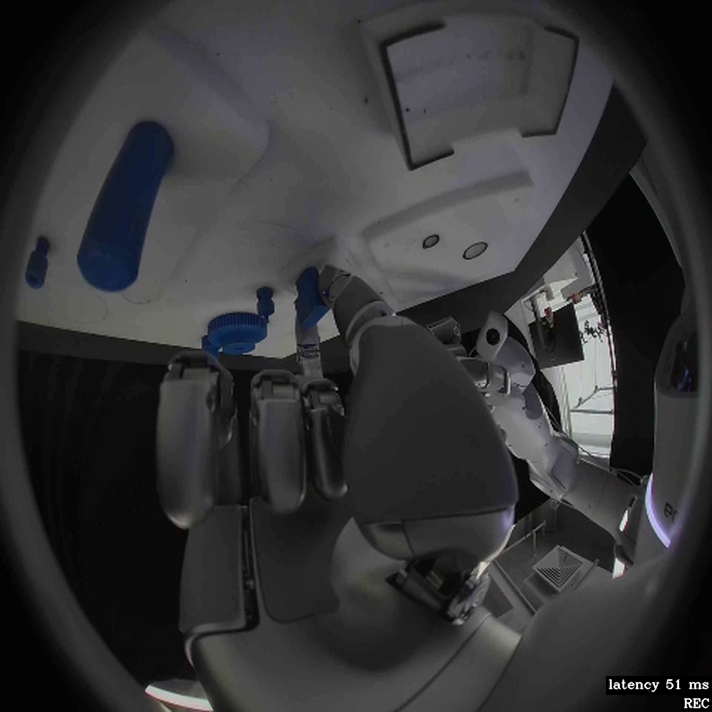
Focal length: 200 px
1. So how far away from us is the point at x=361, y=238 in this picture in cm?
12.0
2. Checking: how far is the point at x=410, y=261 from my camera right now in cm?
14.4
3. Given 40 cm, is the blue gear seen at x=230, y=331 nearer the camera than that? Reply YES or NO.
YES
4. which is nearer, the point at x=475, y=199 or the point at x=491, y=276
point at x=475, y=199
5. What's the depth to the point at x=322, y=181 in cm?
7.9
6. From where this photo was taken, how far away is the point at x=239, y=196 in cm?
7.2
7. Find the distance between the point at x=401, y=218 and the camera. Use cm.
10.5
